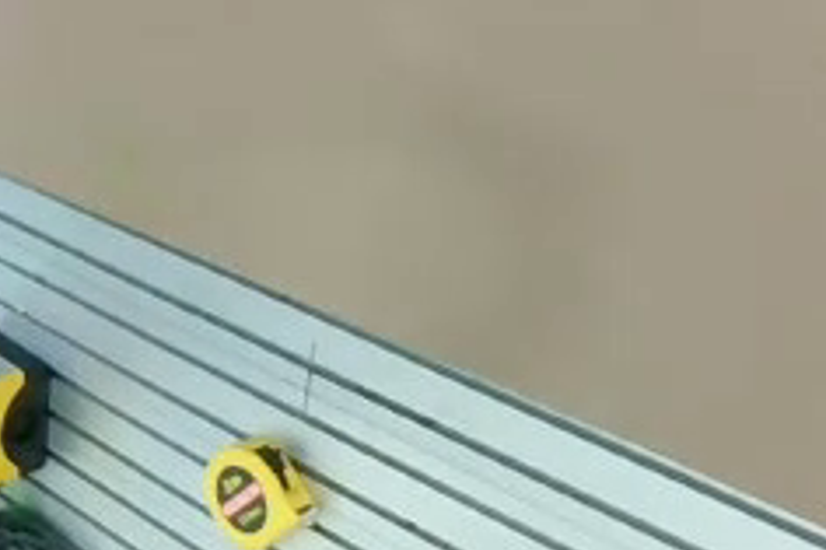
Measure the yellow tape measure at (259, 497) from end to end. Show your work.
Physical size ≈ 5.5 cm
Endpoints: (228, 450), (284, 534)
Size in the image = √((284 − 228)² + (534 − 450)²) = 101 px
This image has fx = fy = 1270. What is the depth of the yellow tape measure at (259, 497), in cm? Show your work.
Distance = focal length × physical size ÷ size in the image = 1270 × 5.5 ÷ 101 = 69.2 cm
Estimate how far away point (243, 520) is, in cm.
69.7
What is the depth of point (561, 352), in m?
0.396
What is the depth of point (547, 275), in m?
0.394
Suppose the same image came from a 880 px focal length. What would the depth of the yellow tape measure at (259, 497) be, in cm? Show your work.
Distance = focal length × physical size ÷ size in the image = 880 × 5.5 ÷ 101 = 47.9 cm
